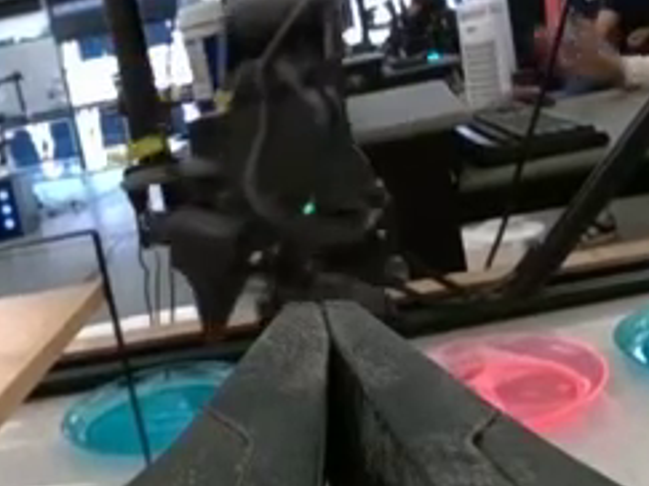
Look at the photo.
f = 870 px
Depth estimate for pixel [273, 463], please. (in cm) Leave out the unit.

6.7

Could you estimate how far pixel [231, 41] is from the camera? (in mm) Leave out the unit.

568

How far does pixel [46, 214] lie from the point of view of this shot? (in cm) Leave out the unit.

442.3

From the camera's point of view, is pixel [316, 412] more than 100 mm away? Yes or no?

no

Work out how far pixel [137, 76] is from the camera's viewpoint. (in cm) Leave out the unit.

114.9

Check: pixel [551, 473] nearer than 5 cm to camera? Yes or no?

no

